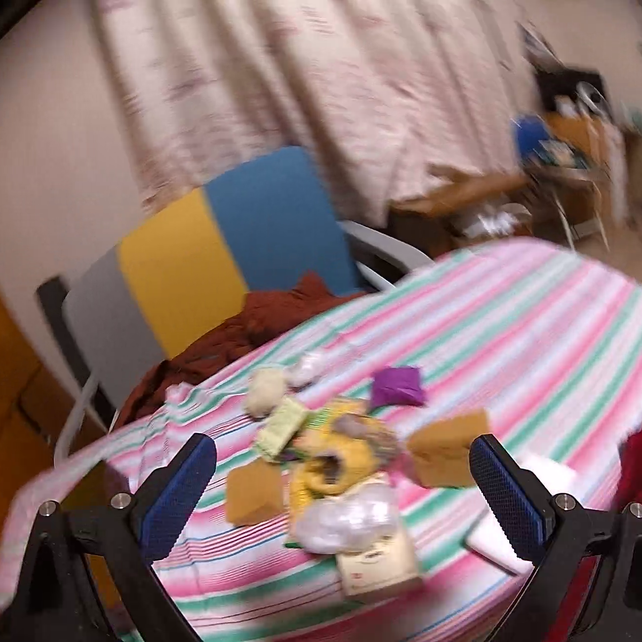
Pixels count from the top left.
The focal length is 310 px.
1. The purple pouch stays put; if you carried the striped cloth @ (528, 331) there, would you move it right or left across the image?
Left.
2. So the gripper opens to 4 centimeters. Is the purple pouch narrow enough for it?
Nope.
